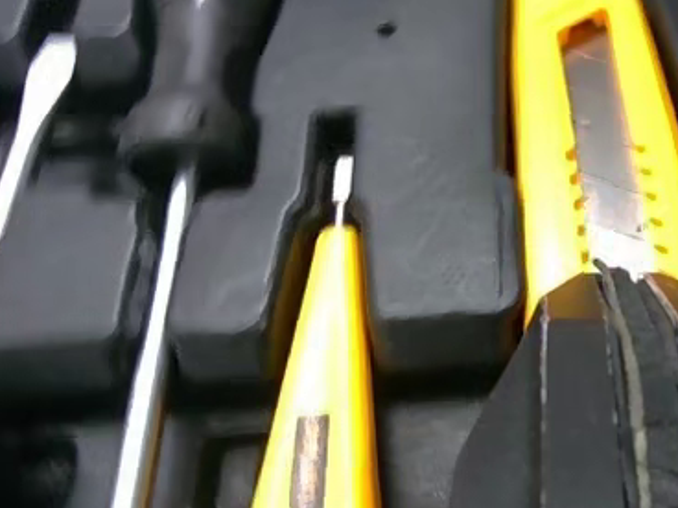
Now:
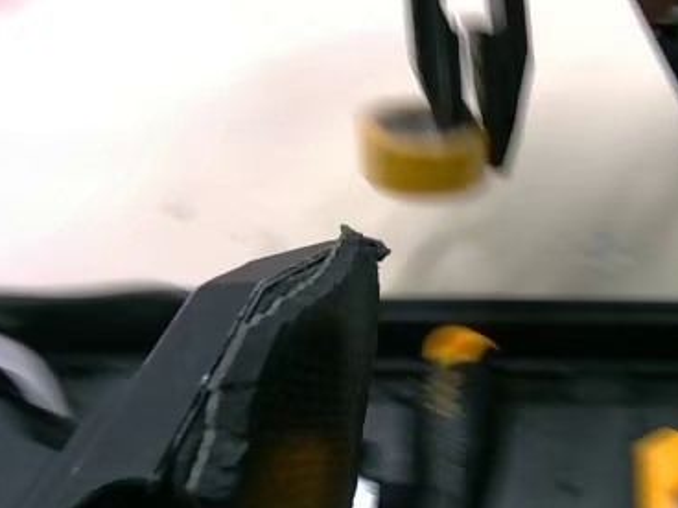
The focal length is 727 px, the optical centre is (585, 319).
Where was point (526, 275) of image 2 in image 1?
out of view
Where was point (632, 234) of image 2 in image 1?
out of view
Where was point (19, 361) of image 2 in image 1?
out of view
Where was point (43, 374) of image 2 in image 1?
out of view
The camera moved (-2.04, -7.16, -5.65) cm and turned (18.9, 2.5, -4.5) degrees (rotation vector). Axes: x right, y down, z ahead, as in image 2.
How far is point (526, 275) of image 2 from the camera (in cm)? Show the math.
In image 1: out of view, so can't triangulate
Depth ≈ 30.3 cm
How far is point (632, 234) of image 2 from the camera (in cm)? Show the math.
In image 1: out of view, so can't triangulate
Depth ≈ 33.5 cm
